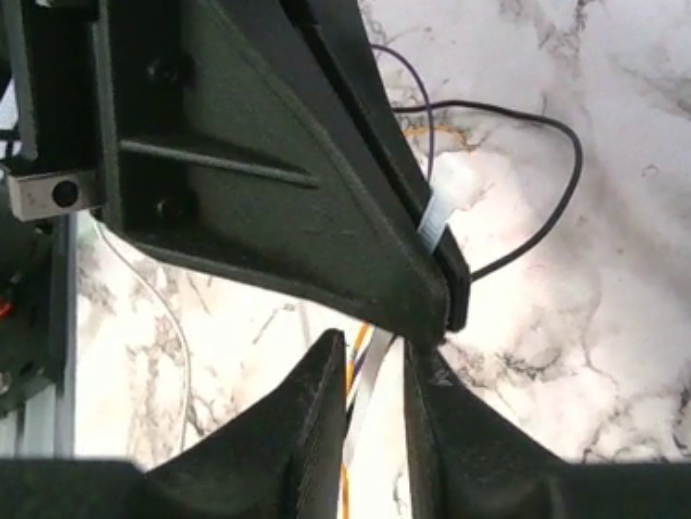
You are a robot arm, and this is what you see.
**Question:** Estimate how far from the lens point (284, 341) is.
a) 492 mm b) 298 mm
**Answer:** b) 298 mm

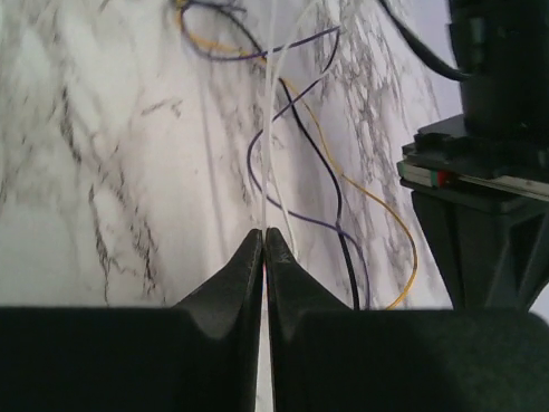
**Question:** Estimate how far from the lens point (454, 374) is.
a) 31 mm b) 12 mm c) 20 mm
**Answer:** a) 31 mm

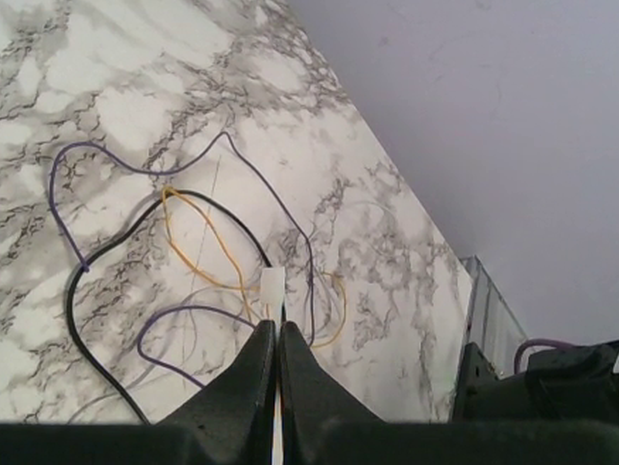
**Question:** Estimate how far from the lens point (564, 315) is.
a) 1712 mm b) 372 mm c) 173 mm d) 798 mm
**Answer:** d) 798 mm

